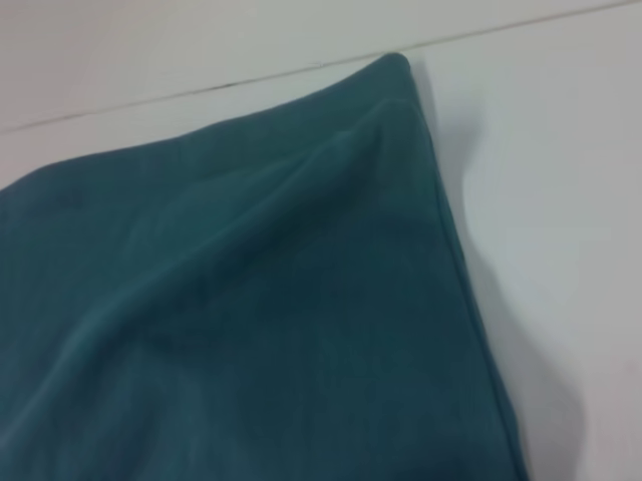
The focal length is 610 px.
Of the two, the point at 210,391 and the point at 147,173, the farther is the point at 147,173.
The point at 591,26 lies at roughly 28.6 centimetres from the camera.
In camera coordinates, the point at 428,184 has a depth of 27.0 centimetres.
